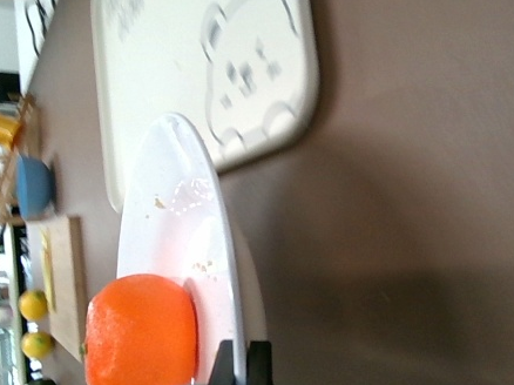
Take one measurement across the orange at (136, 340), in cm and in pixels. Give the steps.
Real span ≈ 6.2 cm
Opposite edges: (85, 340), (197, 340)
Apparent span = 197 − 85 = 112 px
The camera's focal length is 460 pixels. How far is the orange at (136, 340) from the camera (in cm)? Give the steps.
Distance from the camera = focal length × real span ÷ apparent span = 460 × 6.2 ÷ 112 = 25.5 cm
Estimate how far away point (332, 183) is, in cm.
22.1
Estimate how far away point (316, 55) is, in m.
0.222
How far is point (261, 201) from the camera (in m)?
0.275
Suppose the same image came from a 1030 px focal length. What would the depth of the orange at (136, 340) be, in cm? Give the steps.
Distance from the camera = focal length × real span ÷ apparent span = 1030 × 6.2 ÷ 112 = 57.0 cm
